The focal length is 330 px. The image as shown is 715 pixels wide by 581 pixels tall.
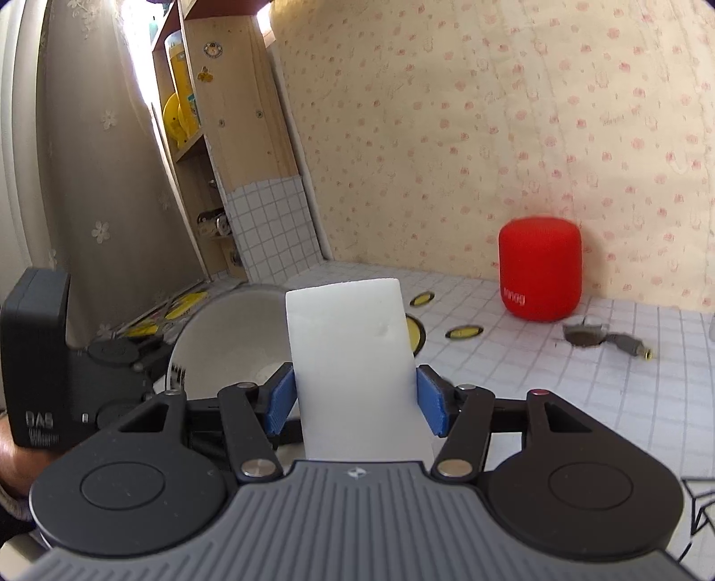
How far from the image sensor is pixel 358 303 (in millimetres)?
130

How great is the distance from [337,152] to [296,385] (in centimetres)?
37.5

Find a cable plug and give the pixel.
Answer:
[625, 346]

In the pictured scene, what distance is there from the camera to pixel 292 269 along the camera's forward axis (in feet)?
1.695

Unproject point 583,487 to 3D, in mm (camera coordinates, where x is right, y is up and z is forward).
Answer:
(42, -36, 43)

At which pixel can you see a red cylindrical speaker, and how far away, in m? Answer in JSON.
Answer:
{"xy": [541, 268], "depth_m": 0.239}

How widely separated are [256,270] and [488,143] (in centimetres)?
35.2

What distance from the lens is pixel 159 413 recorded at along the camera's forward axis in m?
0.074

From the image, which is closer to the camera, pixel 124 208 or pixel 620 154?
pixel 620 154

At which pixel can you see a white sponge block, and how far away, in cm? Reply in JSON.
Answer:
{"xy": [358, 362], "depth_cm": 12.4}

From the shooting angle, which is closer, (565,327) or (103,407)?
(103,407)

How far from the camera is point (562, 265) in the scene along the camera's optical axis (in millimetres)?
232

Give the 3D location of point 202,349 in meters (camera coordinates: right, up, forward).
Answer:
(-0.098, -0.036, 0.192)

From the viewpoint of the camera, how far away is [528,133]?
24.8 centimetres

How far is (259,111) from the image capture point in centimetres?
43.4

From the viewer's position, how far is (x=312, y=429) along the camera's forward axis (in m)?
0.118

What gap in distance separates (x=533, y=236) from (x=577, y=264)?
46mm

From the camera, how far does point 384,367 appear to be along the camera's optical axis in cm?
12.3

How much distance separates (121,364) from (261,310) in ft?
0.354
